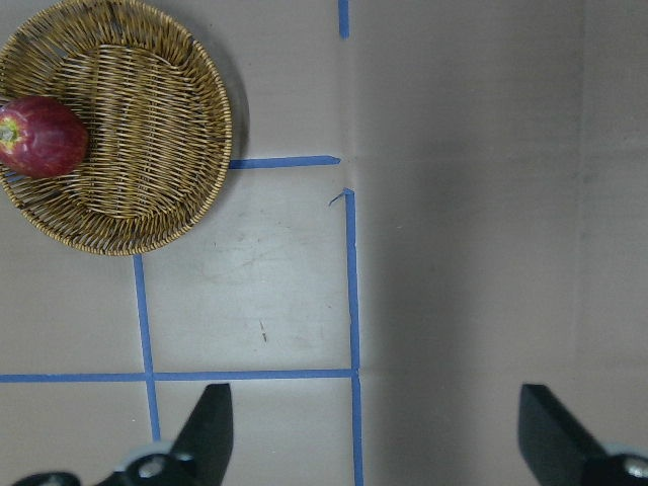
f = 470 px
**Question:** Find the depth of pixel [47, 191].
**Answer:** 493 mm

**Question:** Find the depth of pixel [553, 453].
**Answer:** 118 mm

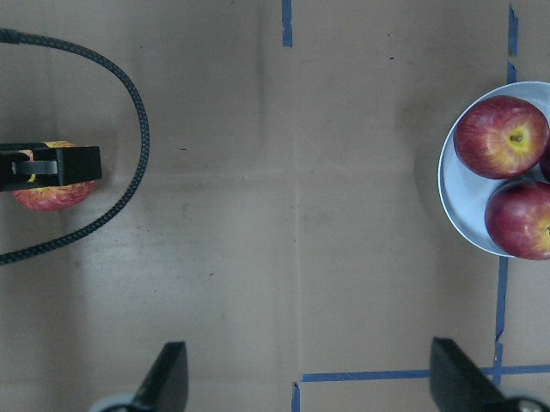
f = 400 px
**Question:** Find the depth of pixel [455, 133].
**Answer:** 396 mm

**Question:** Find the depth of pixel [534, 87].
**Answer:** 403 mm

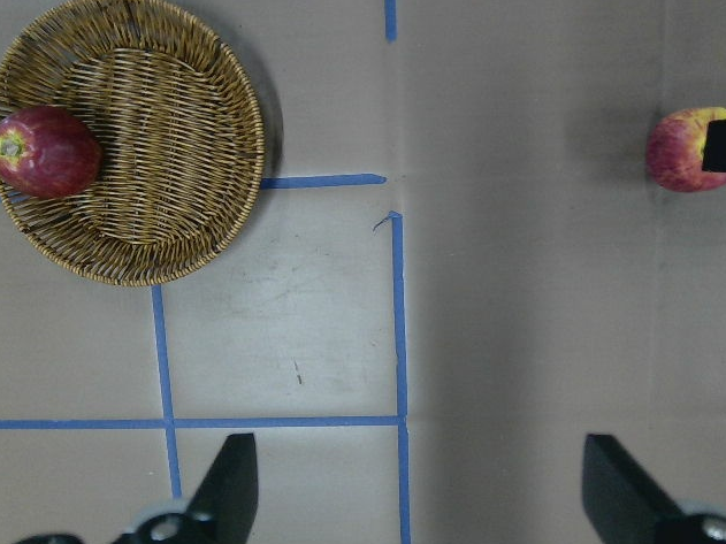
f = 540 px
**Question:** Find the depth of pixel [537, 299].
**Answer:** 501 mm

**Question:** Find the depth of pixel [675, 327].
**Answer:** 496 mm

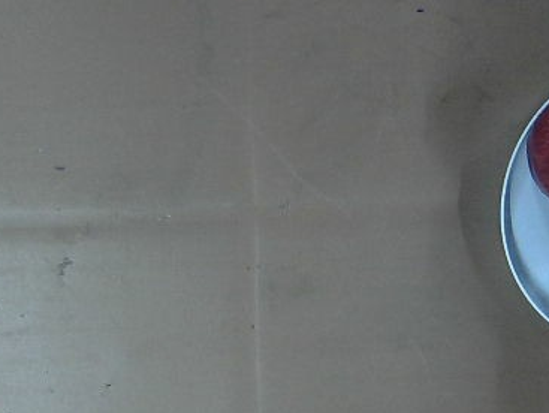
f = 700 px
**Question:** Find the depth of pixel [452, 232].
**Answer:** 447 mm

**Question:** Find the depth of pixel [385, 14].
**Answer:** 437 mm

